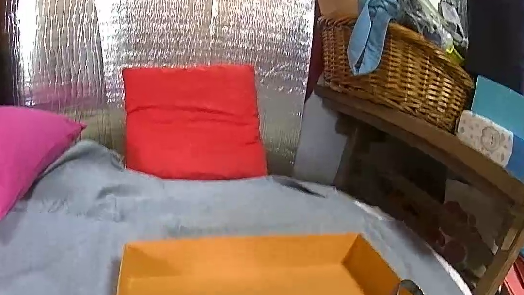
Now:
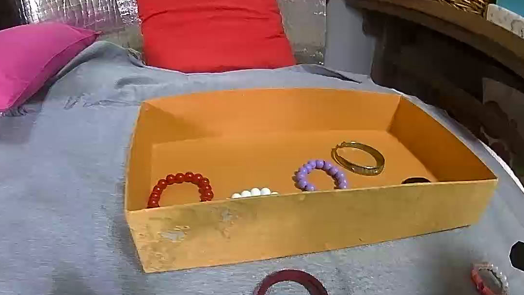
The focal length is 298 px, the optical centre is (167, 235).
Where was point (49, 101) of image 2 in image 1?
[34, 200]
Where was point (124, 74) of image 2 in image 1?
[106, 181]
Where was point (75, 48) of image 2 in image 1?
[62, 144]
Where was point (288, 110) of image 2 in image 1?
[253, 255]
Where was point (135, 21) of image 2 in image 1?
[121, 108]
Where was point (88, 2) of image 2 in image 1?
[79, 82]
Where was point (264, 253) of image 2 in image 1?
out of view
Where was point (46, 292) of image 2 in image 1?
out of view
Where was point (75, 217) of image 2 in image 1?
out of view
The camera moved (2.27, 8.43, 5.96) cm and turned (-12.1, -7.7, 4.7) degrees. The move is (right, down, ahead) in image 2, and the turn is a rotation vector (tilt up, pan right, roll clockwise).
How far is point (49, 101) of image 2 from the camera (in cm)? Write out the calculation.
Same point in image 1: (34, 200)
Lens distortion: too large to triangulate
Depth by eye ≈ 47.4 cm
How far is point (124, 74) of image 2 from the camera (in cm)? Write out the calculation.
Same point in image 1: (106, 181)
Lens distortion: too large to triangulate
Depth by eye ≈ 51.4 cm
